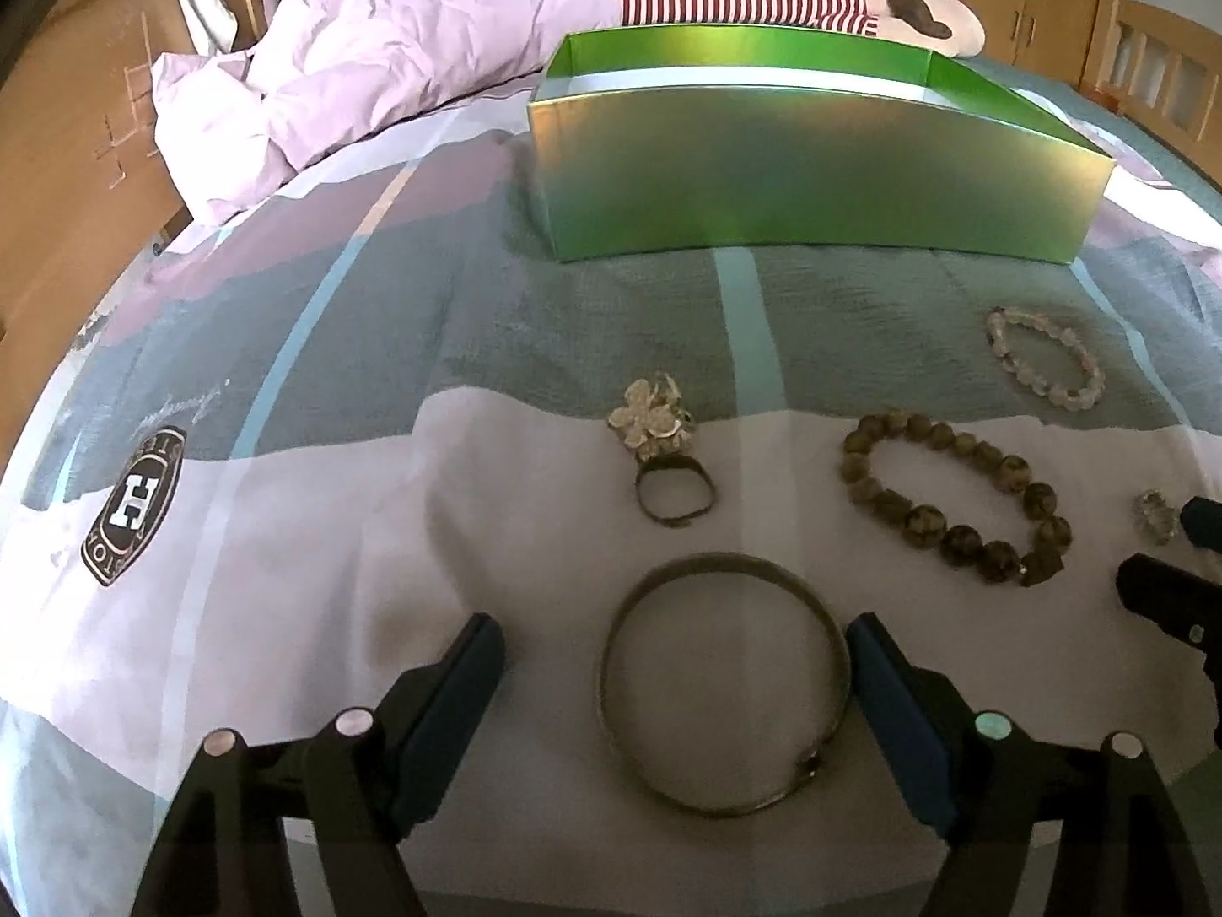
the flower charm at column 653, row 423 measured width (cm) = 1.9
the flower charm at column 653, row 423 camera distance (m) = 0.143
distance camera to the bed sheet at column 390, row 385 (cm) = 16.2
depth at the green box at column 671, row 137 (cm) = 15.3
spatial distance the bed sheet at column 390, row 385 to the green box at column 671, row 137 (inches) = 5.2
